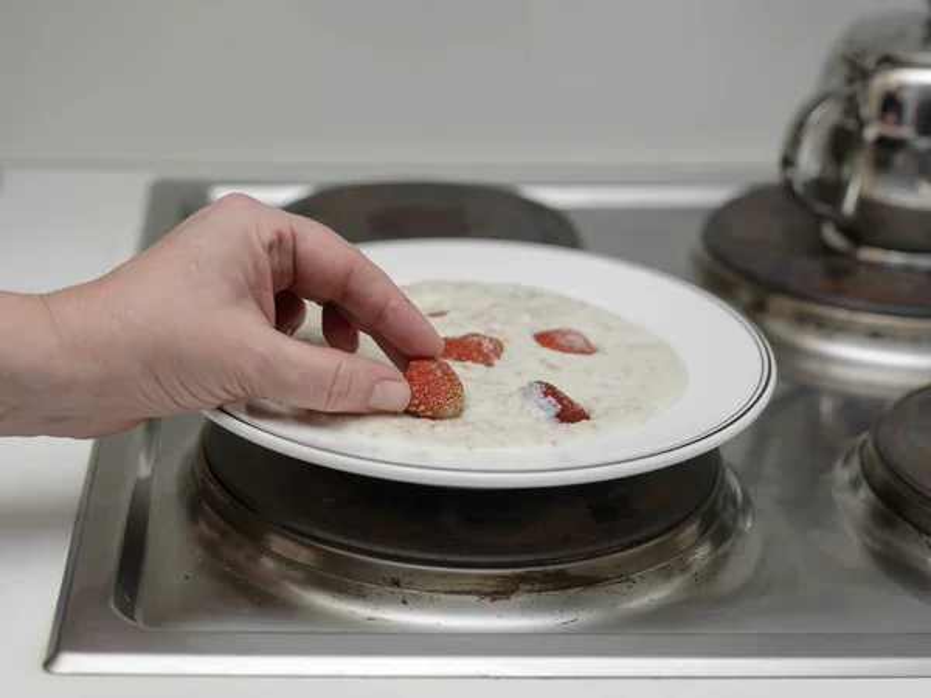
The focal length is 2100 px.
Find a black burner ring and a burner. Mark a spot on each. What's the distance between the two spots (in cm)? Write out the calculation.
Black burner ring: at (455, 507), depth ≈ 72.3 cm
Burner: at (464, 531), depth ≈ 71.4 cm
Gap across the image ≈ 0.8 cm
Depth gap = 72.3 − 71.4 = 0.9 cm
Straight-line distance = √(gap across the image² + depth gap²) = √(0.8² + 0.9²) = 1.2 cm
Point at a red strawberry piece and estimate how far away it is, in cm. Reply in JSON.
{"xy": [553, 402], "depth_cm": 73.0}
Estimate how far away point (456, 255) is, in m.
0.887
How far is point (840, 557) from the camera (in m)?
0.748
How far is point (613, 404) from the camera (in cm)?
74.2
